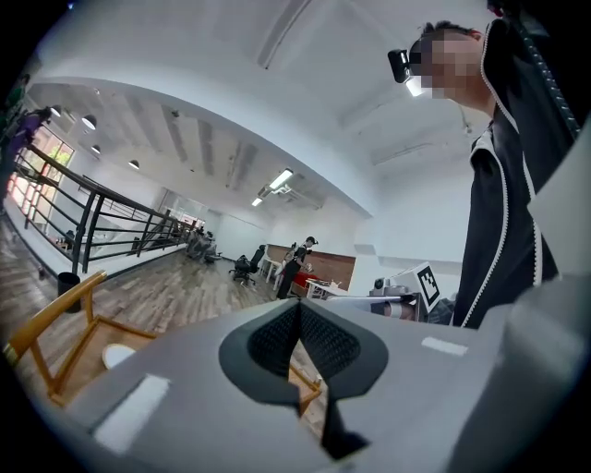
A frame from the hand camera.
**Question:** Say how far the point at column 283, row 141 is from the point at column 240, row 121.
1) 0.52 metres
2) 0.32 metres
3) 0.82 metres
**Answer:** 1

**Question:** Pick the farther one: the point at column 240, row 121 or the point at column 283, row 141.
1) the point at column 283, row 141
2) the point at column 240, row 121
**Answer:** 1

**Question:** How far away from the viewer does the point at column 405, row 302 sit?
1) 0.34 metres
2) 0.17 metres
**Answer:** 2

